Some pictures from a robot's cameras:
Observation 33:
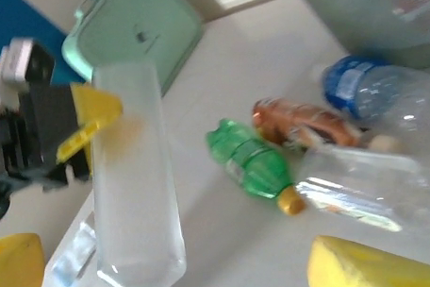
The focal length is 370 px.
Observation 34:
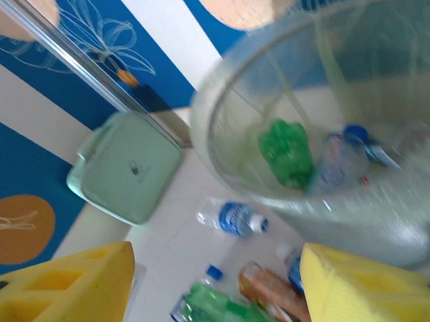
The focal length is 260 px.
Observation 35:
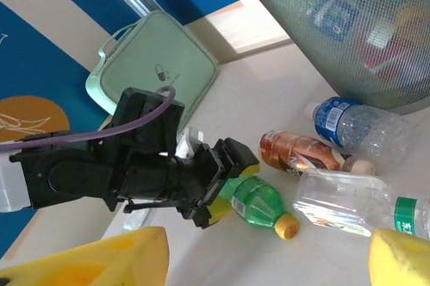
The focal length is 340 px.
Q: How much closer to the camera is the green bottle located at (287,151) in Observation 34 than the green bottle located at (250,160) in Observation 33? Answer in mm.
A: 93
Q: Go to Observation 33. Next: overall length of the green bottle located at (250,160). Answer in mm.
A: 144
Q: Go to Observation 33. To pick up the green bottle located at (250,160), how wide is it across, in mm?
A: 57
